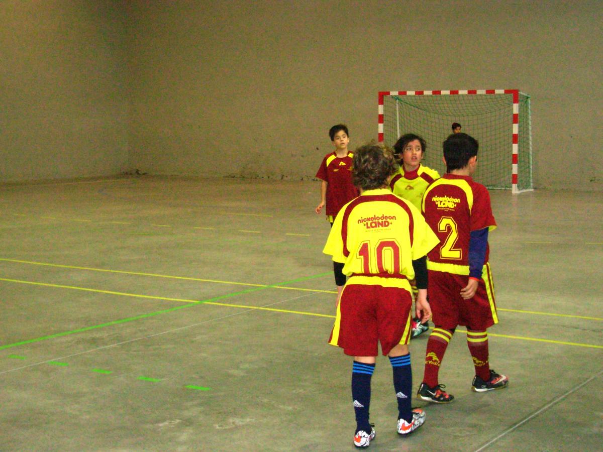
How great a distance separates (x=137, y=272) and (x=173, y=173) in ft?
52.7

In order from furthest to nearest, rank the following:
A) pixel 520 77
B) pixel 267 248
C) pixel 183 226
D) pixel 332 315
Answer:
pixel 520 77
pixel 183 226
pixel 267 248
pixel 332 315

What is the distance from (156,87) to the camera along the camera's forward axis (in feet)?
78.8

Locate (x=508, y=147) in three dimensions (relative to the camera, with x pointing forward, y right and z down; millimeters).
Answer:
(18328, 4934, -1876)

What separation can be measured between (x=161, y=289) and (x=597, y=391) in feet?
14.1

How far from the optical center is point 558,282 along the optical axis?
24.8 feet

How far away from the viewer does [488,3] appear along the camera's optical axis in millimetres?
18453

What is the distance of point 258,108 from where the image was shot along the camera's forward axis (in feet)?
72.9

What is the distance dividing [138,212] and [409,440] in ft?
35.8

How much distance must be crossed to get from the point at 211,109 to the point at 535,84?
9546 mm

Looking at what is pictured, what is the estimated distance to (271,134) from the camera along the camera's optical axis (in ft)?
72.4

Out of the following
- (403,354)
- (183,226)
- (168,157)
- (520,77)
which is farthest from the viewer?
(168,157)

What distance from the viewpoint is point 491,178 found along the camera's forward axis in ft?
61.2

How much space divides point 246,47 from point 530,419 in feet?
63.7

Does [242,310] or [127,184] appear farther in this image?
[127,184]

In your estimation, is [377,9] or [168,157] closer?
[377,9]

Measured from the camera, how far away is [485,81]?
18.7 meters

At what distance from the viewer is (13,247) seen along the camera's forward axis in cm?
998

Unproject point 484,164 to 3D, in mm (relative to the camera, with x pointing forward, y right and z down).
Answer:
(18656, 4448, -1495)

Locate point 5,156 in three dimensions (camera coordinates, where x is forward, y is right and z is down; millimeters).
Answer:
(20891, -8056, -1893)

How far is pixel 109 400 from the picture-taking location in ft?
14.2

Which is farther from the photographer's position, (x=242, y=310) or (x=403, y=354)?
(x=242, y=310)

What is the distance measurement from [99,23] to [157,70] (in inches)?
86.8
